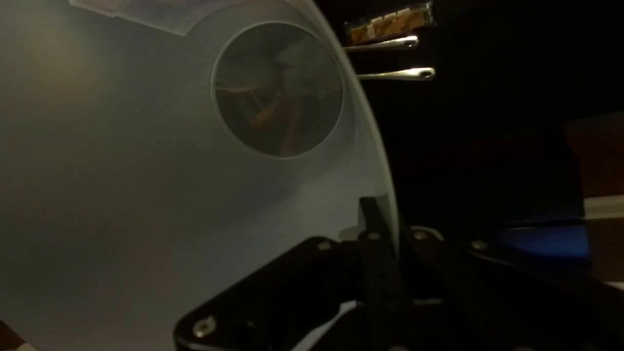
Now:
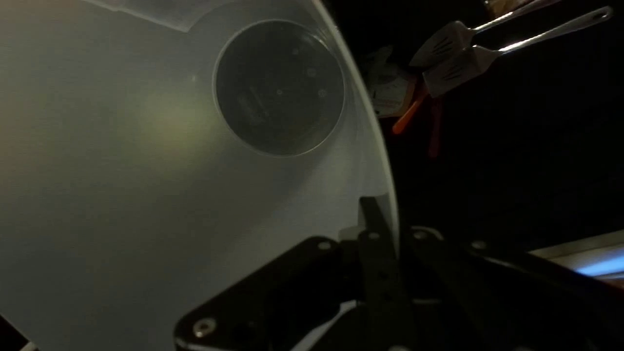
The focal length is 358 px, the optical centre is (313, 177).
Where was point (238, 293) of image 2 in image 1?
on the gripper
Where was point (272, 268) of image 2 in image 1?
on the gripper
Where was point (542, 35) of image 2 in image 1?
[385, 74]
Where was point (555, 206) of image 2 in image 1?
hidden
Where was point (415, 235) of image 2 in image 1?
on the gripper
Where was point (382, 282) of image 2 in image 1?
on the gripper
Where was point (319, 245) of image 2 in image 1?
on the gripper
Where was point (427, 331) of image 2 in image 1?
on the gripper
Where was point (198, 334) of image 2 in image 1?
on the gripper
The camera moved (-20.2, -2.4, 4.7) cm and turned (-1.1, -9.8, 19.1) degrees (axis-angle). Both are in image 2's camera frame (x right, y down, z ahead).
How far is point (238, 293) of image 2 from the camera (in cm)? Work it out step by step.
In image 1: it moves with the camera, so can't triangulate
Estimated depth ≈ 9.7 cm
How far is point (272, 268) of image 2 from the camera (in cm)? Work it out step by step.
In image 1: it moves with the camera, so can't triangulate
Estimated depth ≈ 10.8 cm
